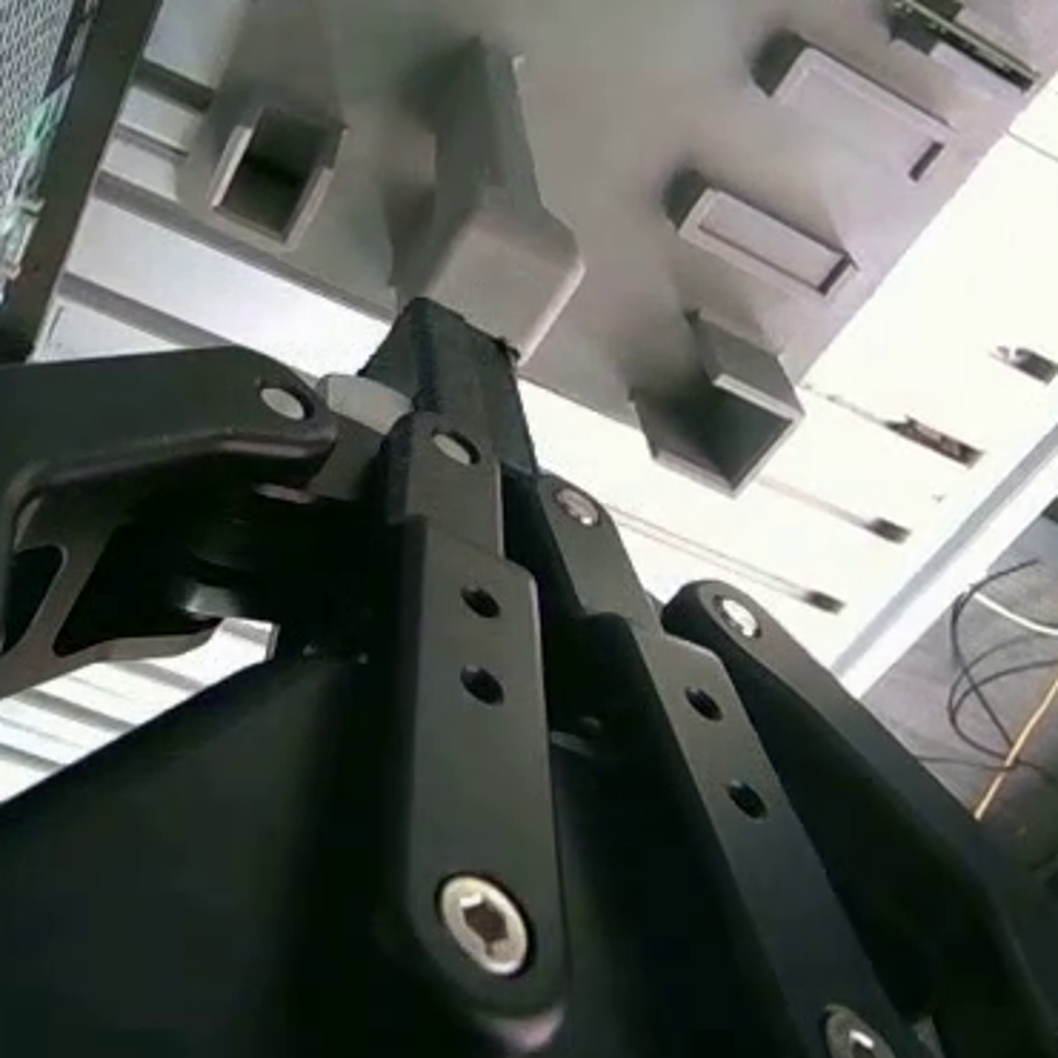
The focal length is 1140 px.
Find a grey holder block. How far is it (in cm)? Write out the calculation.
Pixel: (716, 433)
Edge pixels: (676, 471), (759, 348)
Size in pixels = sqrt((759 - 676)**2 + (471 - 348)**2) = 148 px
Physical size ~ 4.9 cm
Depth = focal length * physical size / size in pixels = 1140 * 4.9 / 148 = 37.7 cm
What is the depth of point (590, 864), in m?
0.084
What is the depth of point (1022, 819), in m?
1.662
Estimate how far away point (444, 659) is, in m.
0.087
